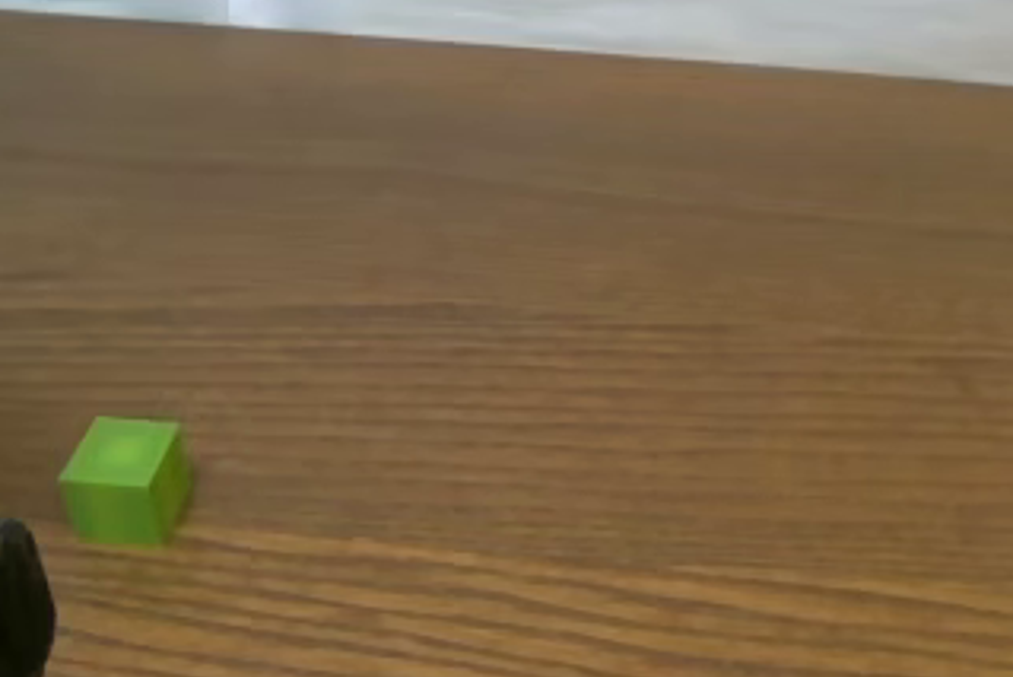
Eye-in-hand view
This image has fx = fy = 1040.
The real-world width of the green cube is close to 1.4 inches.
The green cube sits 12.0 inches from the camera.
